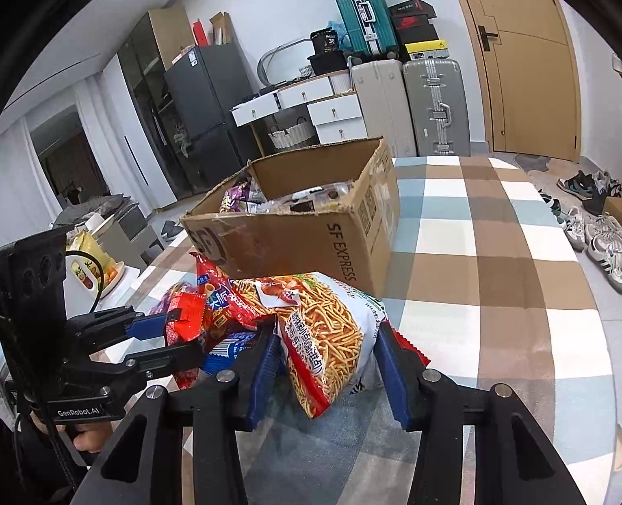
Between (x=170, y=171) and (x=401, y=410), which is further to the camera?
(x=170, y=171)

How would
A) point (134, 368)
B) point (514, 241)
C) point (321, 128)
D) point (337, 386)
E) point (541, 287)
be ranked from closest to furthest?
point (337, 386) → point (134, 368) → point (541, 287) → point (514, 241) → point (321, 128)

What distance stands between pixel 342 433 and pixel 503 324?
0.146 meters

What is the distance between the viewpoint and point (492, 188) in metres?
0.293

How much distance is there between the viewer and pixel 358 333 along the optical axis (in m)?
0.101

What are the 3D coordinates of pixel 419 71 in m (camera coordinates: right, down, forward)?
(0.593, -1.060, 1.051)

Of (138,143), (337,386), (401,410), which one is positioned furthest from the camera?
(138,143)

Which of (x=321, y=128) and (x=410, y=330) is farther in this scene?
(x=321, y=128)

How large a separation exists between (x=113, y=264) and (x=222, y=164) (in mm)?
1557

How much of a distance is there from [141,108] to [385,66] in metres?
2.626

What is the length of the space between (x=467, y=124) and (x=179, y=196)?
3.086 metres

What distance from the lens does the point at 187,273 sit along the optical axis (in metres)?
0.369

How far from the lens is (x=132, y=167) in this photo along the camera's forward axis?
8.840ft

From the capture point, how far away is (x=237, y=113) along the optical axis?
168.7 centimetres

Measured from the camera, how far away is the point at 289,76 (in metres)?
1.800

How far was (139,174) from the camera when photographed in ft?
8.932

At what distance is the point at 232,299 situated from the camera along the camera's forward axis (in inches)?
4.82

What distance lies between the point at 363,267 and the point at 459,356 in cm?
9.7

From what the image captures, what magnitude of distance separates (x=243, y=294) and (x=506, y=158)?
210.0cm

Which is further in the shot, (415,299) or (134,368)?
(415,299)

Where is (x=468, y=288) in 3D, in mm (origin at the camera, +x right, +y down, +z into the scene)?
(137, 29, 185)

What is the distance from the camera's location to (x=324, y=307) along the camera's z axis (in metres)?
0.106

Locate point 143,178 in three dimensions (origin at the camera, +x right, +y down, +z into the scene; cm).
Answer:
(-231.2, -104.3, 275.6)
